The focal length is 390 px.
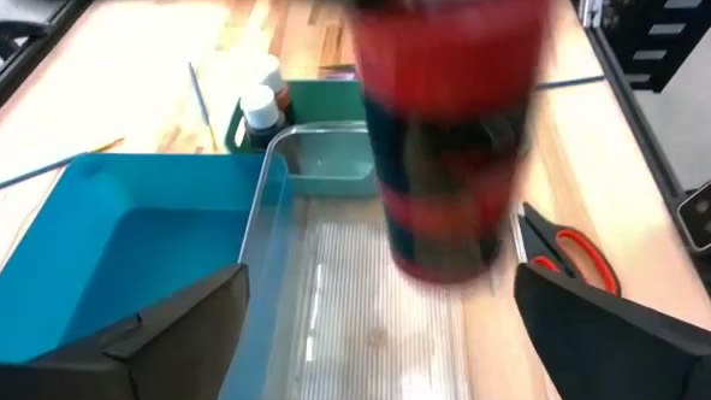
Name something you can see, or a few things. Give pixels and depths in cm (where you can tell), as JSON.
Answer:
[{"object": "bottle", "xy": [454, 146], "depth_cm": 7.1}, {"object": "clear container", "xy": [369, 315]}]

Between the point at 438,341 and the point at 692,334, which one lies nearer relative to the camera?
the point at 692,334

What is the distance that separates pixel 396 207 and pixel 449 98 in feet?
0.107

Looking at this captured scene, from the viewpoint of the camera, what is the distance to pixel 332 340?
0.948 feet

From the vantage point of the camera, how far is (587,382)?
0.079 meters

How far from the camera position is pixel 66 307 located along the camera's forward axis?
304 millimetres

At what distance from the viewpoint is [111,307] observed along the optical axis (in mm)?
311

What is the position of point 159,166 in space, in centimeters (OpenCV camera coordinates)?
(-16.5, -2.8, 32.5)

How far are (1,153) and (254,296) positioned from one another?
1.307 feet

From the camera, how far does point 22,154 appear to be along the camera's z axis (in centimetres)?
42.2

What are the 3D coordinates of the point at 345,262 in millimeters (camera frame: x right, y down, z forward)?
(-8, 52, 327)

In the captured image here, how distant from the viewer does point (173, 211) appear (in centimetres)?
36.4

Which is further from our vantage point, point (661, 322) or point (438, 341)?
point (438, 341)

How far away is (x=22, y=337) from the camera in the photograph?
0.268m

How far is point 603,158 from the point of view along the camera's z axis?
1.243 ft

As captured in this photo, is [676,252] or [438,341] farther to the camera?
[676,252]

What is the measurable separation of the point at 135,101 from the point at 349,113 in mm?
270

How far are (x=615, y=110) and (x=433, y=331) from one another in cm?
31.7
